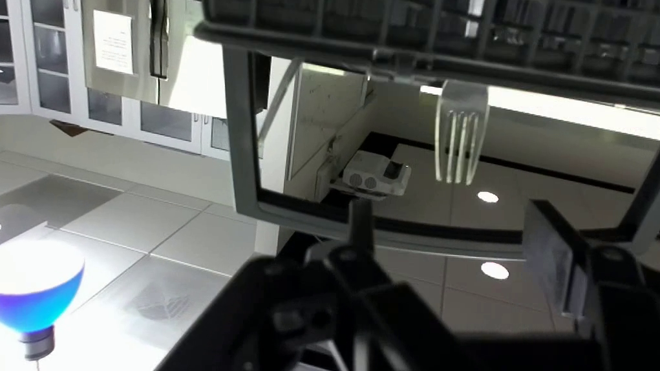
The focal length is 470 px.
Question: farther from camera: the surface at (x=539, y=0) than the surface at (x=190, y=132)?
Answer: no

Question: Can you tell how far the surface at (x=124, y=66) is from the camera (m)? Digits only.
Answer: 2.60

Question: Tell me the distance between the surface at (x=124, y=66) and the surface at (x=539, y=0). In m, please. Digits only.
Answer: 2.80

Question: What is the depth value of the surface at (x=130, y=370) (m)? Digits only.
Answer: 2.23

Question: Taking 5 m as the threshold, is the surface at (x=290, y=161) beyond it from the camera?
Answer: no

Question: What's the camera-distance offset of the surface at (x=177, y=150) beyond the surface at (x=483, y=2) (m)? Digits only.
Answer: 3.15

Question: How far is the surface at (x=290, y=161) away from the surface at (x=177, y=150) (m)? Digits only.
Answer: 1.01

